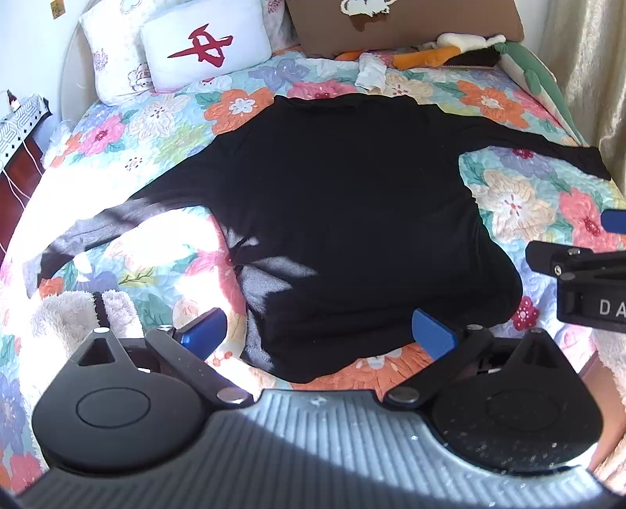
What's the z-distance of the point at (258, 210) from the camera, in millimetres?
398

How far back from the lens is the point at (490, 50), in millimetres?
557

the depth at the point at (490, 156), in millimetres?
440

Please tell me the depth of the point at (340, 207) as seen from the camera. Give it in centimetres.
38.8

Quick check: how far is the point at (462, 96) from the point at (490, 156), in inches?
7.8

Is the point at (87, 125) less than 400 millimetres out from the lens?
no

